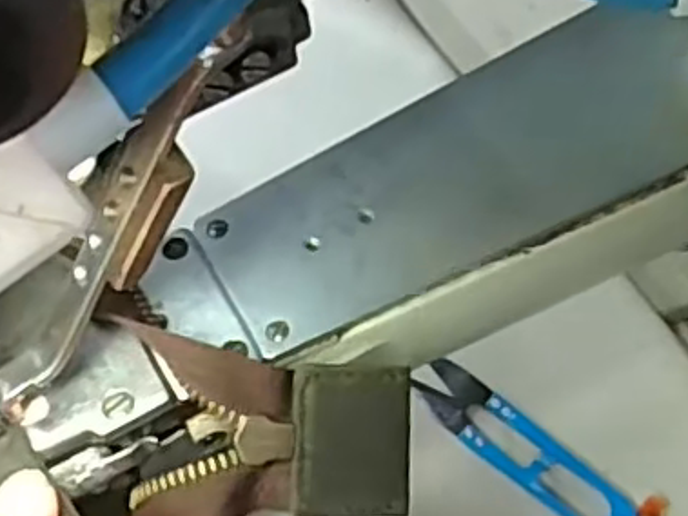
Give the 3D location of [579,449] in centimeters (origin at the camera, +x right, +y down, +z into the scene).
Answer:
(8.5, 6.9, 35.4)

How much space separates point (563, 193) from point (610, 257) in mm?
22

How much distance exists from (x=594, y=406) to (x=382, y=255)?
0.15 metres

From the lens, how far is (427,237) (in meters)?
0.25

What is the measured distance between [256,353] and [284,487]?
32mm

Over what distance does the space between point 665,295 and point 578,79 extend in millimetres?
151

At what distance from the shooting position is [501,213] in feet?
0.82

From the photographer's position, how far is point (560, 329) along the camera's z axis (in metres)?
0.37

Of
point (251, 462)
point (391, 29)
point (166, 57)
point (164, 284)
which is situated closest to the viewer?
point (166, 57)

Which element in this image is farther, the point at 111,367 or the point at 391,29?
the point at 391,29

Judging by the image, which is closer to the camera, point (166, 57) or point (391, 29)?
point (166, 57)

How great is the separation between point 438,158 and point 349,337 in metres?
0.05

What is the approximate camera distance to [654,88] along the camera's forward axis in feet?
0.88

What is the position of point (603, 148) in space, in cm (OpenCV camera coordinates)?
(6.8, -2.8, 26.1)

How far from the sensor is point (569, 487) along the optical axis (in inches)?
13.54

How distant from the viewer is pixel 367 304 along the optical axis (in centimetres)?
24.0

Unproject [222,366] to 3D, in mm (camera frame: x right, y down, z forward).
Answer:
(-26, 24, 224)

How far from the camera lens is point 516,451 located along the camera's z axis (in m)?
0.35

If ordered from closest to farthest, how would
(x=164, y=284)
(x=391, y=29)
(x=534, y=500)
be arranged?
(x=164, y=284)
(x=534, y=500)
(x=391, y=29)

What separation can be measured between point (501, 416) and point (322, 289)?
0.466 feet

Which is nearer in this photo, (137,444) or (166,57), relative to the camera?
(166,57)

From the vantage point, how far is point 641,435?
34.9 cm

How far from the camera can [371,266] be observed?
24.6 centimetres
